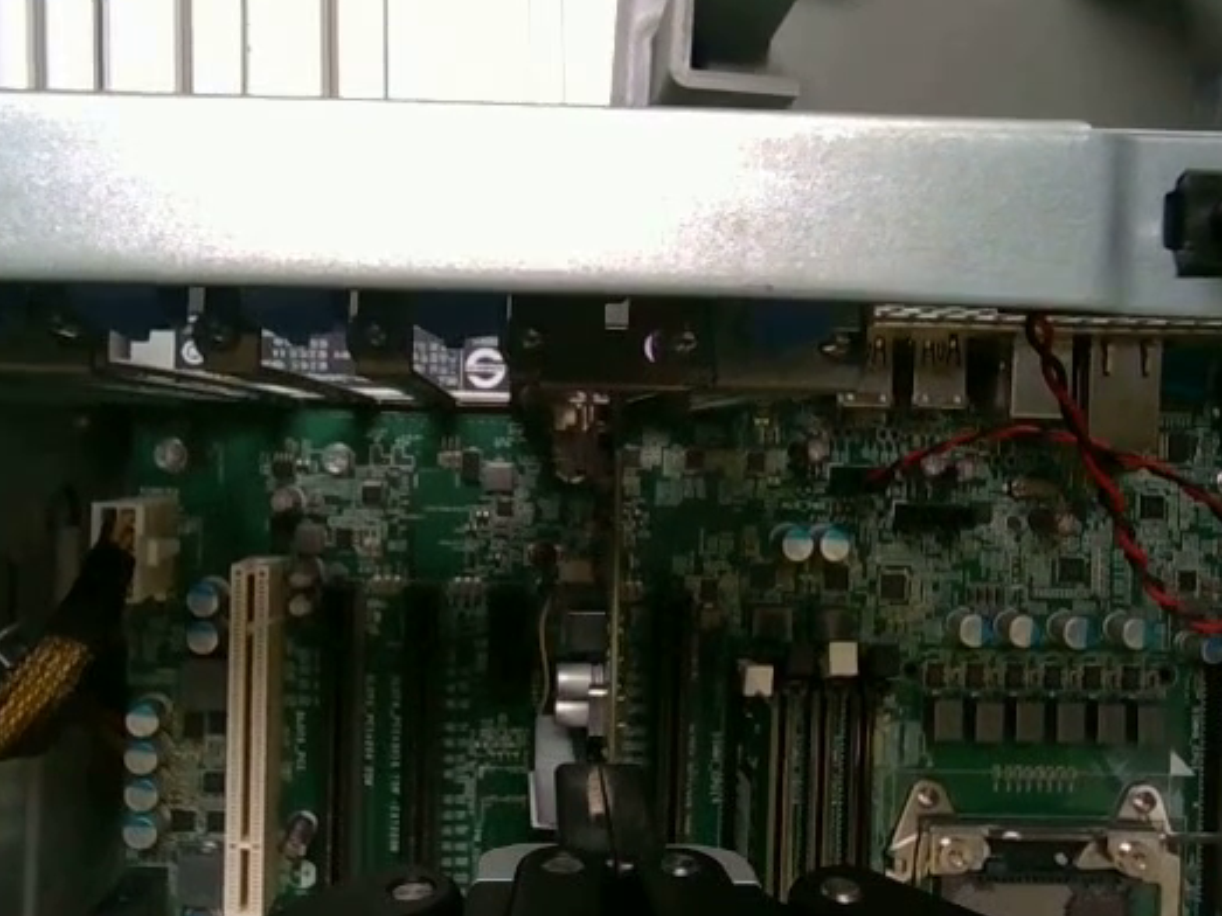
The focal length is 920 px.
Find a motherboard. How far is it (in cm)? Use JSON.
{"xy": [921, 681], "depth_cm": 23.2}
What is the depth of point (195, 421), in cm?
22.8
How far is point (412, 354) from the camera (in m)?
0.124
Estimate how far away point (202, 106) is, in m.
0.079
